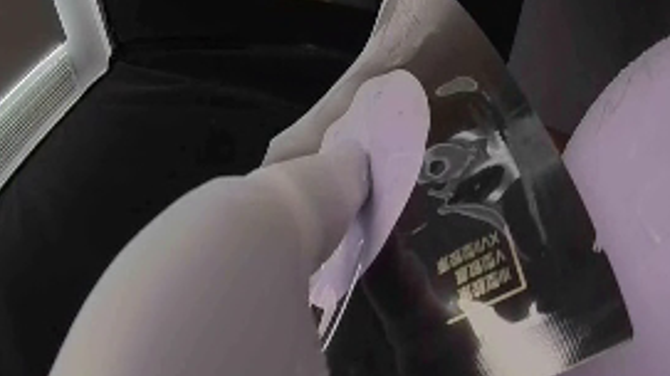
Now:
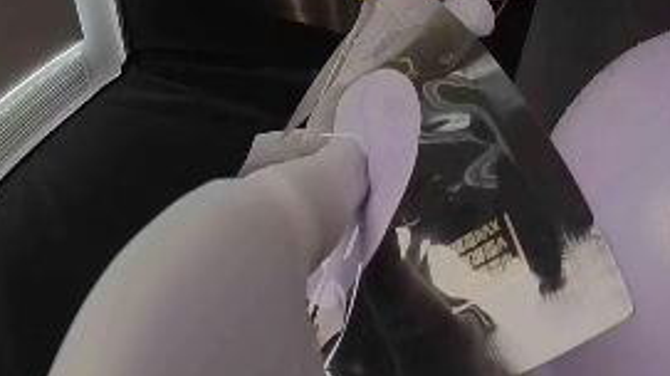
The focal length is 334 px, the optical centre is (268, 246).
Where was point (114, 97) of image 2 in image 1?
[103, 95]
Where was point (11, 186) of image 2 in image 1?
[6, 200]
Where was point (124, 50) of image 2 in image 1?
[110, 45]
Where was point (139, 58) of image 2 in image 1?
[125, 51]
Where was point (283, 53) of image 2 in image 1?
[272, 29]
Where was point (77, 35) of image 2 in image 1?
[60, 36]
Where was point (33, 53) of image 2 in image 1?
[17, 61]
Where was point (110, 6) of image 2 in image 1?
[90, 2]
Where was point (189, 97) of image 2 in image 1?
[179, 85]
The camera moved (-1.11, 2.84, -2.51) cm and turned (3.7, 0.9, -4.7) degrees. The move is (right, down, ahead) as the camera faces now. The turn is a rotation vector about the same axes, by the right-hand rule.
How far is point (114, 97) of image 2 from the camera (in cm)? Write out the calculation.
Match in image 1: (103, 95)
Lens distortion: too large to triangulate
Estimated depth ~ 141.6 cm
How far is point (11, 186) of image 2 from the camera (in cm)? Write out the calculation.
Match in image 1: (6, 200)
Lens distortion: too large to triangulate
Estimated depth ~ 110.9 cm
